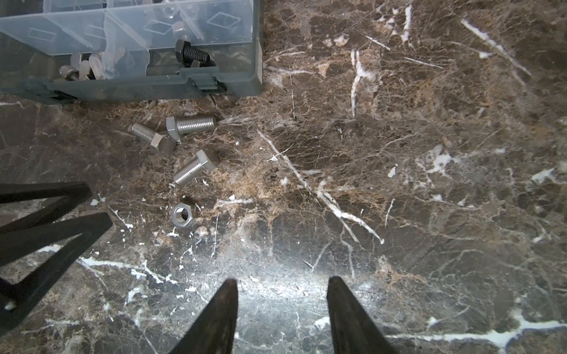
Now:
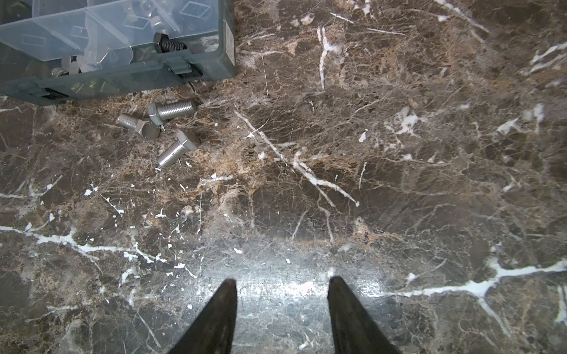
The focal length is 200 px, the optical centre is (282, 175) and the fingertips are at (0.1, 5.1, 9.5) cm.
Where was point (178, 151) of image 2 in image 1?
[196, 170]
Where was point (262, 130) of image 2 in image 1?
[287, 154]
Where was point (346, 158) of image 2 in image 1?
[373, 192]
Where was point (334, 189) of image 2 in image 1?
[359, 224]
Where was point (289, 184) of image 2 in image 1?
[312, 214]
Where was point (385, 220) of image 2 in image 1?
[410, 261]
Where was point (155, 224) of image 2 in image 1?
[167, 243]
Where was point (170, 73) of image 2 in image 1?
[194, 88]
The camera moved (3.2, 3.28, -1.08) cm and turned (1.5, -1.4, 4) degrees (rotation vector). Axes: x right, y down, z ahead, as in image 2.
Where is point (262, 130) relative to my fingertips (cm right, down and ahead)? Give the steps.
In image 1: (287, 154)
Lens distortion: small, but non-square pixels can throw off triangulation
Depth ≈ 23.3 cm
Right of the camera ≈ -2.3 cm
Down from the camera ≈ -4.9 cm
Offset = (right, down, depth) - fingertips = (-2.3, -4.9, 23.3) - (0.1, 5.1, 9.5) = (-2.4, -10.0, 13.8) cm
Between the fingers? no
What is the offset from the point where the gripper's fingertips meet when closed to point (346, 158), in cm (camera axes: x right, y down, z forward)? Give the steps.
In image 1: (373, 192)
Lens distortion: small
Without the rotation = (373, 192) rotated by (-1.5, 1.4, -4) degrees = (380, 191)
Parallax in x = 380 - 346 = 34 px
Pixels from centre = 380 - 282 = 98 px
Depth = (focal length × move right - pixels from centre × move ahead) / parallax = (200 × 3.2 - 98 × (-1.08)) / 34 = (640 - (-105.84)) / 34 = 745.84 / 34 = 21.9 cm
Right of the camera = (x - centre x) × depth / focal length = (346 - 282) × 21.9 / 200 = 7.0 cm
Down from the camera = (y - centre y) × depth / focal length = (158 - 175) × 21.9 / 200 = -1.9 cm
Offset = (right, down, depth) - fingertips = (7.0, -1.9, 21.9) - (0.1, 5.1, 9.5) = (6.9, -7.0, 12.4) cm
Between the fingers? no
